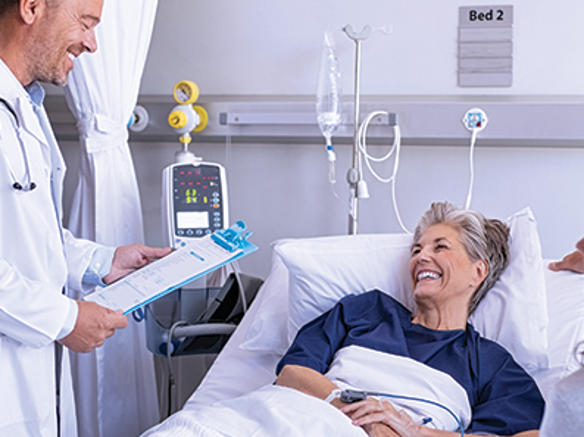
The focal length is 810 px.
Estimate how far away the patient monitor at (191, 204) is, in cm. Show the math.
Opposite edges: (177, 162), (177, 248)
True span ≈ 27.5 cm
Span in the image = 248 − 162 = 86 px
Distance = focal length × true span ÷ span in the image = 810 × 27.5 ÷ 86 = 259.0 cm
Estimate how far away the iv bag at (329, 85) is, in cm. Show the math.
Opposite edges: (327, 32), (329, 138)
True span ≈ 36.6 cm
Span in the image = √((329 − 327)² + (138 − 32)²) = 106 px
Distance = focal length × true span ÷ span in the image = 810 × 36.6 ÷ 106 = 279.7 cm
